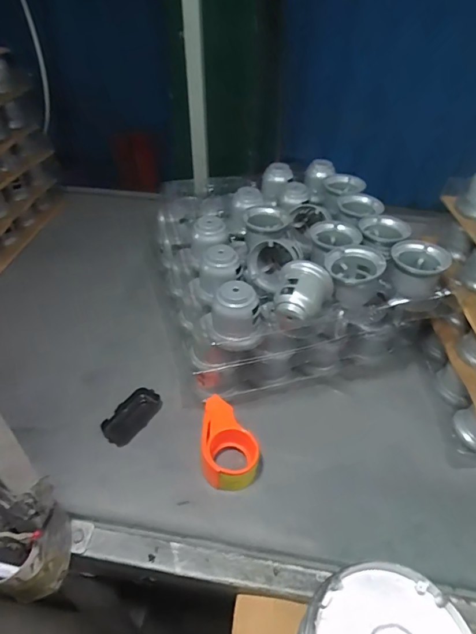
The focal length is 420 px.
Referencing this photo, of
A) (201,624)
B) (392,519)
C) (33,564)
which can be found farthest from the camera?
(201,624)

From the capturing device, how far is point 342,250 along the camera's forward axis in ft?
2.301

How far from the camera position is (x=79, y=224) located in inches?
50.24

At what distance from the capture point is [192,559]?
0.573 m

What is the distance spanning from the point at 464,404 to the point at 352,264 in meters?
0.320

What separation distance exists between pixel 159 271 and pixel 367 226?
501 mm

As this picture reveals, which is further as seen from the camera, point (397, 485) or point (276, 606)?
point (397, 485)

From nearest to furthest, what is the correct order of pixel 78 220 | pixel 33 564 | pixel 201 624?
pixel 33 564 < pixel 201 624 < pixel 78 220

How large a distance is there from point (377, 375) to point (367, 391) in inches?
1.87

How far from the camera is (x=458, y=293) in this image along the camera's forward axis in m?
0.705

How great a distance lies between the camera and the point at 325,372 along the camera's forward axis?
80.1 cm

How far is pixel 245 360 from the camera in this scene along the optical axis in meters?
0.694

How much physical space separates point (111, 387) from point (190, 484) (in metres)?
0.241

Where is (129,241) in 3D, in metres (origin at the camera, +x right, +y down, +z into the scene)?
(-0.314, -0.217, 1.209)

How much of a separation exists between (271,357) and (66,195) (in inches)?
40.92

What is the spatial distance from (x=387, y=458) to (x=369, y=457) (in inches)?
1.15

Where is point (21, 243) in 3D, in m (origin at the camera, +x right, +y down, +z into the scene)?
(-0.604, -0.204, 1.172)

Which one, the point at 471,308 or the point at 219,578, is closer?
the point at 219,578

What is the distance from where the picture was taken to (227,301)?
2.054ft

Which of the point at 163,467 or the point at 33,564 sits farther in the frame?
the point at 163,467

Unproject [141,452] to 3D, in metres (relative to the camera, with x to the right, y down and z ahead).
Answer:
(-0.163, 0.230, 0.710)

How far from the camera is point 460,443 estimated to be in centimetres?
70.9

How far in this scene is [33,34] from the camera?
147.0 cm
